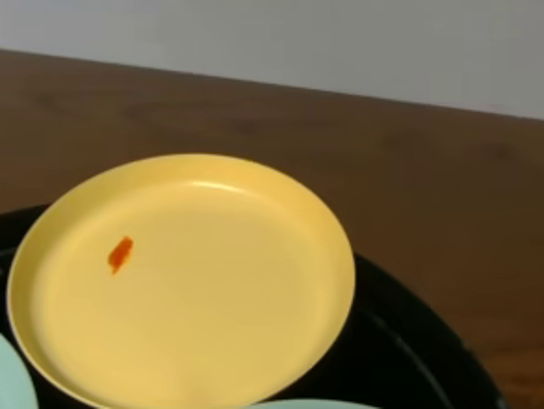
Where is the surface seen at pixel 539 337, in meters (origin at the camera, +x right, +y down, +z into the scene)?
(0.150, 0.074, 0.349)

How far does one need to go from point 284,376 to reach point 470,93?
0.398 m

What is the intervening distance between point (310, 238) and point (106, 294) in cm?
12.0

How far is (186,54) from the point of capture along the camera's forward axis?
2.020 ft

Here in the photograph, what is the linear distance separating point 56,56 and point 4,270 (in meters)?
0.366

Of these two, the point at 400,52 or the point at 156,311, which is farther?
the point at 400,52

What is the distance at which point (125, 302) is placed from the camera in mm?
328

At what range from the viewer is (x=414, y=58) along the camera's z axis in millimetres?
577

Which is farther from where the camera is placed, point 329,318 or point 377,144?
point 377,144

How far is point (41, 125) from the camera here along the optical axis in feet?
1.690

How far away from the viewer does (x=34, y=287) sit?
0.326m

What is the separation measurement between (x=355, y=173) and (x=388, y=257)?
0.336 ft

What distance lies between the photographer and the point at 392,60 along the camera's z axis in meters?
0.581

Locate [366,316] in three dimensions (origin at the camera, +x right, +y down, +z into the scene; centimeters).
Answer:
(5.3, 6.2, 34.5)

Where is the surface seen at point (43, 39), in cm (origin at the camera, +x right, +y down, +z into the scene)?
(-25.0, -18.0, 63.8)

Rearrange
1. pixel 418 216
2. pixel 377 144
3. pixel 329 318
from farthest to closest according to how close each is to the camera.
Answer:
pixel 377 144
pixel 418 216
pixel 329 318

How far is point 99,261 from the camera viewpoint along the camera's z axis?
347 millimetres

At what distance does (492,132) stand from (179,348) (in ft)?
1.260

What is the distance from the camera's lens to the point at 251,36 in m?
0.592

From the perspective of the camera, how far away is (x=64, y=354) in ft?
0.987

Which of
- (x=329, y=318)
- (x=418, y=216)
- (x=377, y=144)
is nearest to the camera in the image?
(x=329, y=318)

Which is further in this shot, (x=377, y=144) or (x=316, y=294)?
(x=377, y=144)

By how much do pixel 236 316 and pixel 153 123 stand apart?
261mm
